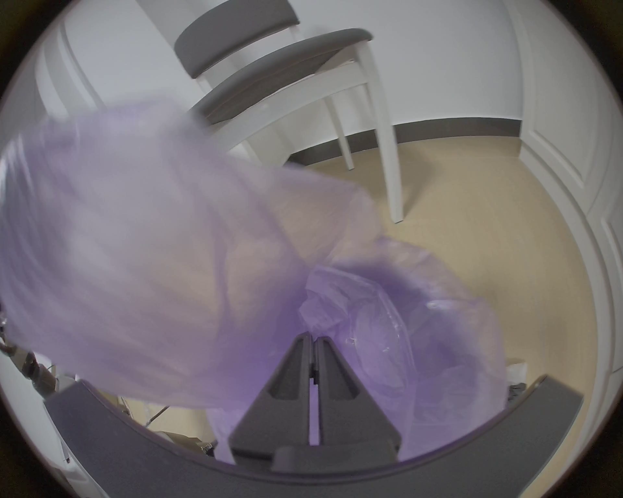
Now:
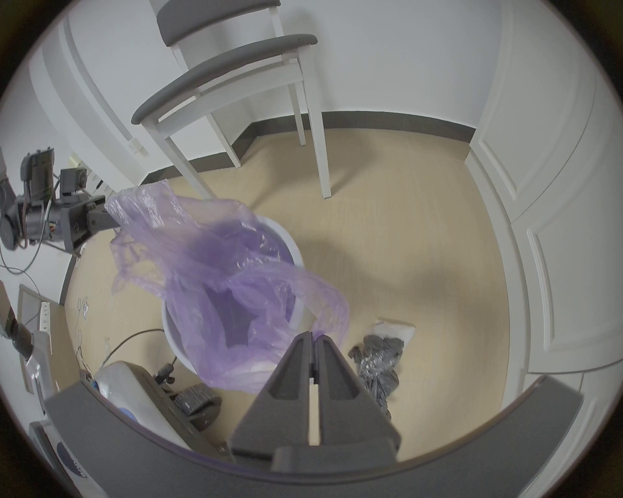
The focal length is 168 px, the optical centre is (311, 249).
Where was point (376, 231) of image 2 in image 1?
[466, 253]
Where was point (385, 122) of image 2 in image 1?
[430, 131]
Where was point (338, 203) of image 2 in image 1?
[412, 227]
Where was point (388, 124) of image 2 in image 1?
[433, 132]
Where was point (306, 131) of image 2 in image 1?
[349, 154]
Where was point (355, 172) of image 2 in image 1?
[420, 189]
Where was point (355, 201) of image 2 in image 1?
[432, 222]
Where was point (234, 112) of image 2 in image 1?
[272, 144]
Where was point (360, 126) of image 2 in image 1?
[404, 140]
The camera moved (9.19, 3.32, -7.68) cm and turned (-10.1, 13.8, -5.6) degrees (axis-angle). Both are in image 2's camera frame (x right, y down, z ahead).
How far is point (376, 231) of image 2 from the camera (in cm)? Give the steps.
Match in image 1: (466, 253)
Lens distortion: too large to triangulate
Estimated depth ≈ 45.9 cm
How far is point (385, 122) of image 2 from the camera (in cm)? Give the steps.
Match in image 1: (430, 131)
Lens distortion: too large to triangulate
Estimated depth ≈ 65.5 cm
